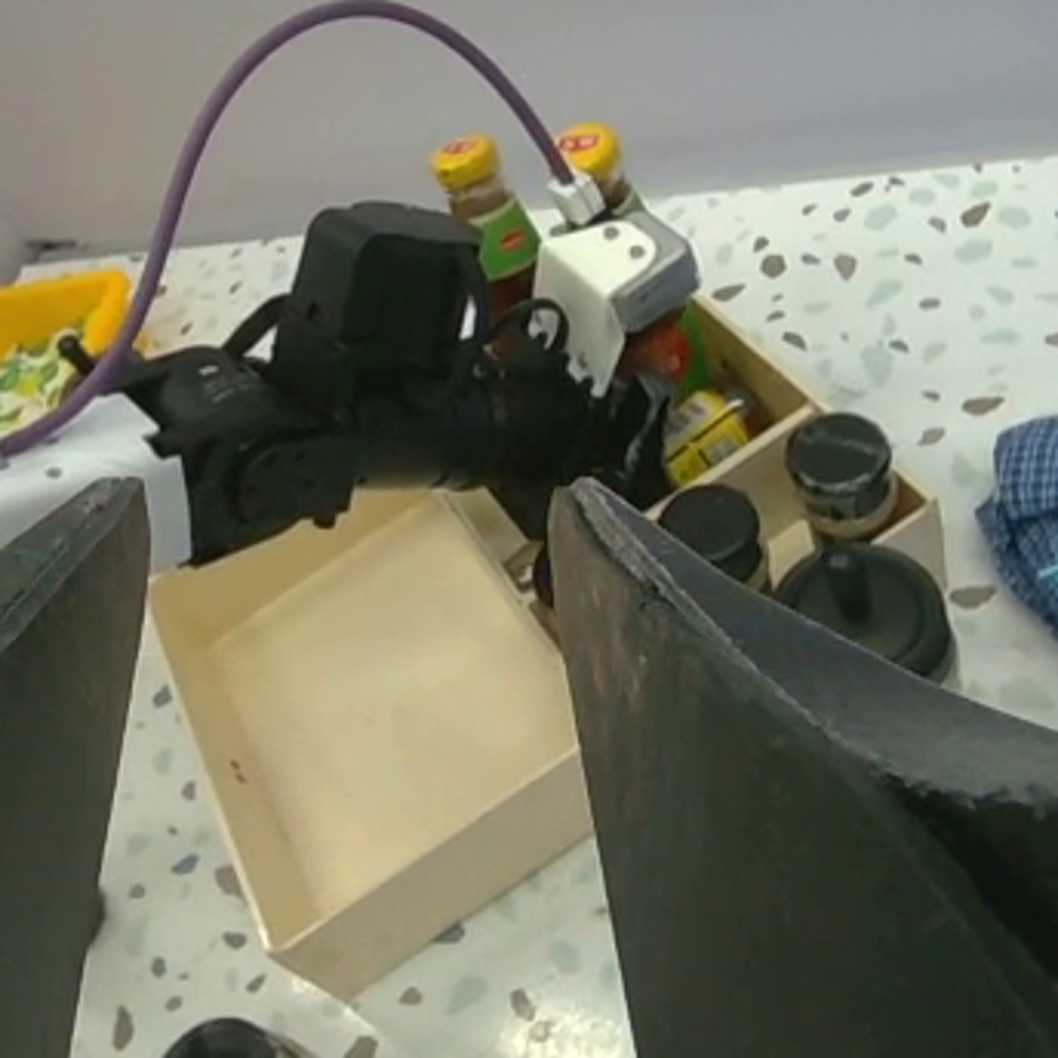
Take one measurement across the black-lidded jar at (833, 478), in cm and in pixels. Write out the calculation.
Actual span ≈ 3.5 cm
Opposite edges: (798, 485), (889, 469)
Span in the image = √((889 - 798)² + (485 - 469)²) = 92 px
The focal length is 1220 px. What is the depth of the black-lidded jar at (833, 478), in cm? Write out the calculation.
Distance from the camera = focal length · actual span / span in the image = 1220 · 3.5 / 92 = 46.4 cm
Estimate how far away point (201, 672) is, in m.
0.68
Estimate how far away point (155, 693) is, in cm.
70.2
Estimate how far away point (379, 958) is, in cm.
53.6
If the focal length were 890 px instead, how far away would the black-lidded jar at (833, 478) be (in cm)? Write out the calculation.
Distance from the camera = focal length · actual span / span in the image = 890 · 3.5 / 92 = 33.9 cm
